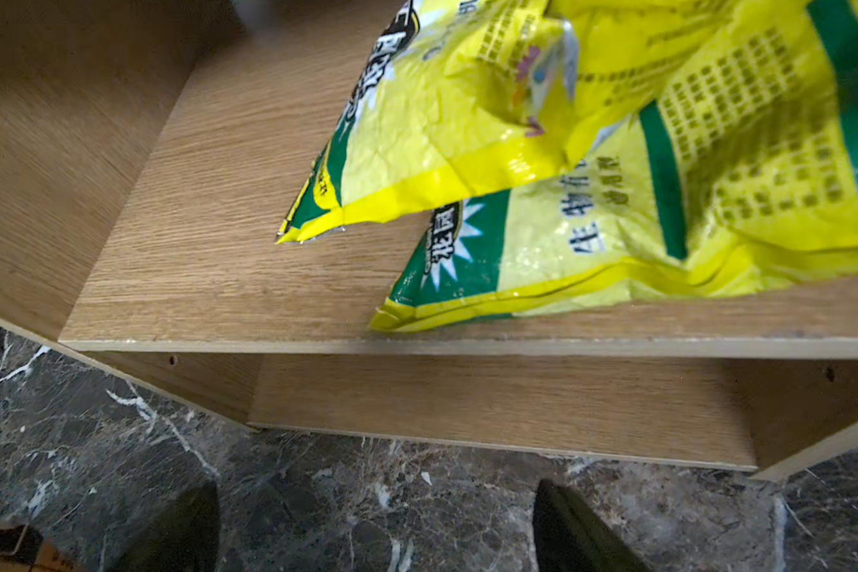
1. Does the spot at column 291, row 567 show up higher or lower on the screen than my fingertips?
Lower.
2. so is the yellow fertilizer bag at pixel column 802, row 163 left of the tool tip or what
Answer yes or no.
no
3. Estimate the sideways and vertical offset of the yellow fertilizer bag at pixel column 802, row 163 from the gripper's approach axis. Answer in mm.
Right: 76mm; up: 68mm.
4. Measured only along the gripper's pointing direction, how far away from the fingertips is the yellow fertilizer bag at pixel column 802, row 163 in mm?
Approximately 13mm.
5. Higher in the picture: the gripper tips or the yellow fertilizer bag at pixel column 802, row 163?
The yellow fertilizer bag at pixel column 802, row 163.
